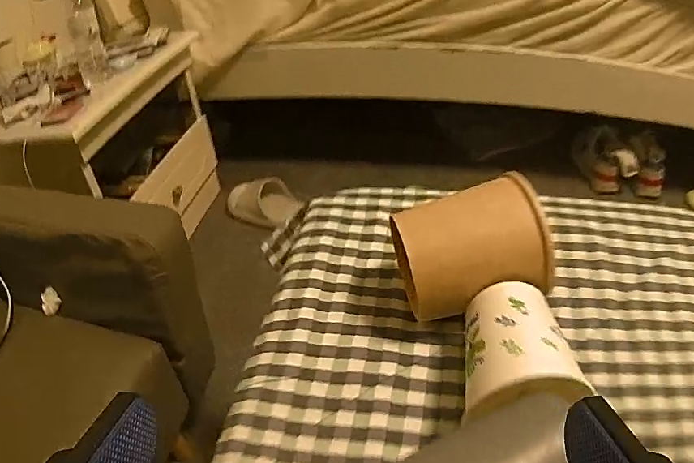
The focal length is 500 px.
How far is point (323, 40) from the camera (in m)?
1.11
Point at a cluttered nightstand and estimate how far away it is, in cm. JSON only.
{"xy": [94, 108], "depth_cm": 77.2}
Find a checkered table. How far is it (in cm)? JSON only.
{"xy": [345, 351], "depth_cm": 32.2}
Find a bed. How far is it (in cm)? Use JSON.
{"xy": [499, 19], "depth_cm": 99.8}
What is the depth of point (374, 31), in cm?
107.5
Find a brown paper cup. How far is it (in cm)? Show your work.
Position in the image: (471, 246)
Edges: (459, 191), (484, 289)
Size in pixels = √((484 − 459)² + (289 − 191)²) = 101 px
True size ≈ 6.4 cm
Depth = focal length × true size / size in pixels = 500 × 6.4 / 101 = 31.7 cm
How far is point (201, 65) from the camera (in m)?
1.14
